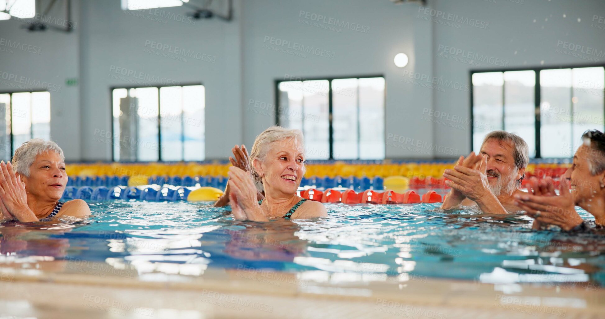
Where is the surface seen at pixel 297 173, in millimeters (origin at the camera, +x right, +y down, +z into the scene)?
(-28, 81, 3094)

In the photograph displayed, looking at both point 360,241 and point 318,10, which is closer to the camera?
point 360,241

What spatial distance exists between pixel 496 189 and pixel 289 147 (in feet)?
4.67

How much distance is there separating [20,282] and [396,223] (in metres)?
2.18

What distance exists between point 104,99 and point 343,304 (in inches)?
626

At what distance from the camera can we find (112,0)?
15.9 metres

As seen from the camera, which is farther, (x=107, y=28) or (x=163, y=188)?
(x=107, y=28)

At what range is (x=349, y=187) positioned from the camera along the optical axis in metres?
8.09

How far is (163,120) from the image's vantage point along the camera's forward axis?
1588 centimetres

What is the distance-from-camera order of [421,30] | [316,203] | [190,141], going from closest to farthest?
1. [316,203]
2. [421,30]
3. [190,141]

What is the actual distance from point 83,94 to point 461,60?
11.2 m

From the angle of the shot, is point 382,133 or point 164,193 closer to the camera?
point 164,193

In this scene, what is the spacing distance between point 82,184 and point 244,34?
7.46 m

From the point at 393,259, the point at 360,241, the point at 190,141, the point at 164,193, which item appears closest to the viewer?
the point at 393,259

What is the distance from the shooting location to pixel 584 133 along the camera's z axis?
8.43ft

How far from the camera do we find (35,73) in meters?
16.4

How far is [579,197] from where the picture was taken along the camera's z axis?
251 centimetres

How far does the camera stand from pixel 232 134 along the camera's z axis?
14711 mm

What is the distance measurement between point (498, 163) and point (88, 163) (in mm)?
13623

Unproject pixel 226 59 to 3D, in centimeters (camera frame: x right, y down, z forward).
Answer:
(-213, -282, 1471)

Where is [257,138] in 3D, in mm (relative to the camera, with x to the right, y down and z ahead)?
(-281, -128, 3250)

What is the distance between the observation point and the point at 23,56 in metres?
16.5

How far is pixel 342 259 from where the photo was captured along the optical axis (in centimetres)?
216
